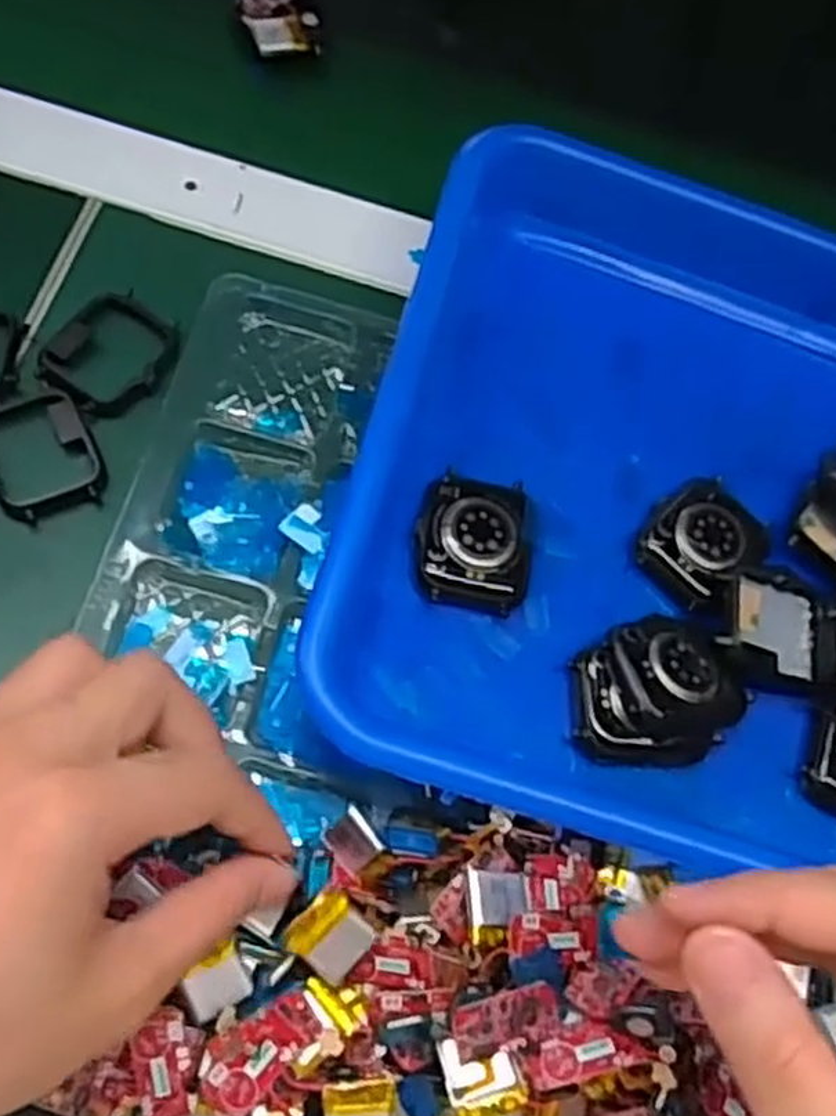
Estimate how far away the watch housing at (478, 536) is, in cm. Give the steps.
Edge pixels: (472, 479), (472, 610)
Physical size ≈ 4.2 cm
Apparent size = 610 − 479 = 131 px
Focal length ≈ 1000 px
Distance = focal length × physical size ÷ apparent size = 1000 × 4.2 ÷ 131 = 32.1 cm
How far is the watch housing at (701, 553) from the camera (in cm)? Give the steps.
Edge pixels: (659, 588), (743, 506)
Physical size ≈ 3.9 cm
Apparent size = √((743 − 659)² + (588 − 506)²) = 117 px
Distance = focal length × physical size ÷ apparent size = 1000 × 3.9 ÷ 117 = 33.3 cm
